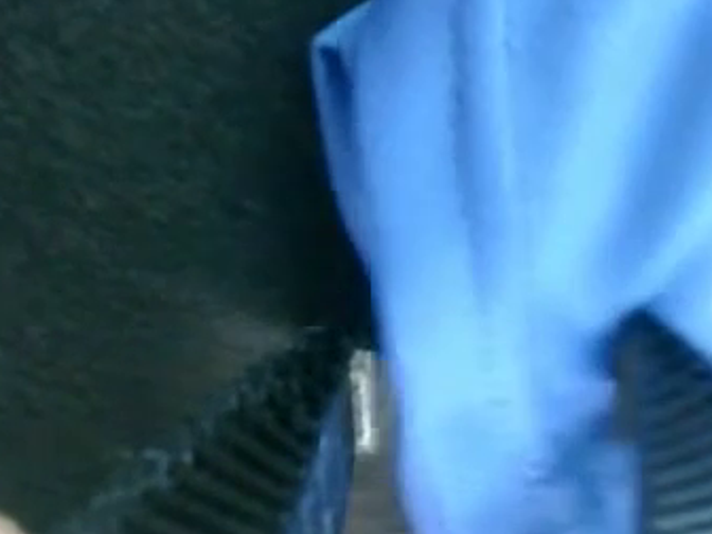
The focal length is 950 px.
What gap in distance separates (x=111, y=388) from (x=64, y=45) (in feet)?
0.138

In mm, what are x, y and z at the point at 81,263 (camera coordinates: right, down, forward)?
(-30, -1, 112)

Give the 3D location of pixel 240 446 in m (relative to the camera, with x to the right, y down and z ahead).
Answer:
(-0.012, 0.018, 0.102)

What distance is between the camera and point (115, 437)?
0.124 metres

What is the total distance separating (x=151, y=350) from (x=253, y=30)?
1.62 inches

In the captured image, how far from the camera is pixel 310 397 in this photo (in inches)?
4.26

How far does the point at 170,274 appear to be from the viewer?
112 millimetres

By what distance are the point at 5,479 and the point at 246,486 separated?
4.5cm

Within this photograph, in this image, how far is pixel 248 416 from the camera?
105 mm

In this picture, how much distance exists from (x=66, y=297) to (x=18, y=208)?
0.039ft

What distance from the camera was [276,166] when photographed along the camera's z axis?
10.5 cm

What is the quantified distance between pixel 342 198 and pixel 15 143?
3.5cm

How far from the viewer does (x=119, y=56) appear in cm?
9.9

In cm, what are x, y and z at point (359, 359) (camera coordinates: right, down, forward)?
(0.0, 1.1, 11.5)

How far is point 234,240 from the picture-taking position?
10.9 cm

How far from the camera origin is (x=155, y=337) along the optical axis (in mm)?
116

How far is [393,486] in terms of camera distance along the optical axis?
125mm
